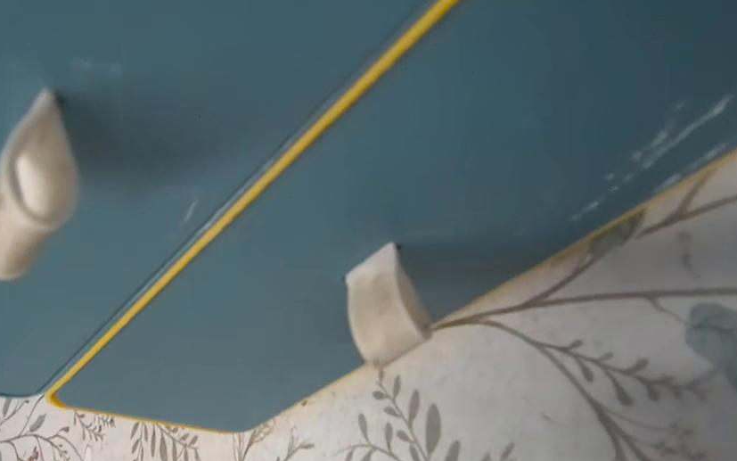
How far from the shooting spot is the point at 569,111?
111 mm

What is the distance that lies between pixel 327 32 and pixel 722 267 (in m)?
0.090

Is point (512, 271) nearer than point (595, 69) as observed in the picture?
No

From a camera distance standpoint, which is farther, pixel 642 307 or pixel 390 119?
pixel 642 307

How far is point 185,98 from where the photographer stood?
0.284 ft

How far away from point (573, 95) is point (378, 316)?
0.158 feet

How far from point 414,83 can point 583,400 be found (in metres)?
0.078

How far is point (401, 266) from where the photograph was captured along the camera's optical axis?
12.8cm

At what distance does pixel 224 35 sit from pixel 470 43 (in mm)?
36

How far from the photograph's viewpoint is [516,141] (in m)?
0.114

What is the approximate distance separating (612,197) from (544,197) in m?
0.015

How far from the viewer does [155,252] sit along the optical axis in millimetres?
113

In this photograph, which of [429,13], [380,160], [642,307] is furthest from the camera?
[642,307]

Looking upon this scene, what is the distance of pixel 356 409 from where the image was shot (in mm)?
177

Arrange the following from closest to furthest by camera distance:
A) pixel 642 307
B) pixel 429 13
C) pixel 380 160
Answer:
pixel 429 13, pixel 380 160, pixel 642 307

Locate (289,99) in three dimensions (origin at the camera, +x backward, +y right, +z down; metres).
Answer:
(-0.092, -0.013, -0.018)

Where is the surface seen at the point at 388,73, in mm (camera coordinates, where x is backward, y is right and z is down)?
(-94, 2, -21)

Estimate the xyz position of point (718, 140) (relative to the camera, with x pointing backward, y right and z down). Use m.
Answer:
(-0.128, 0.061, -0.014)

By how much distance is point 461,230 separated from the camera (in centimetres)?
13.2

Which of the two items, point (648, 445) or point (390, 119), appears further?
point (648, 445)

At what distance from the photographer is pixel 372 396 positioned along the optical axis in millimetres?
175

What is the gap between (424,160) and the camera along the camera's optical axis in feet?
0.365

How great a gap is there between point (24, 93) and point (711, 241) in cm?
12.7
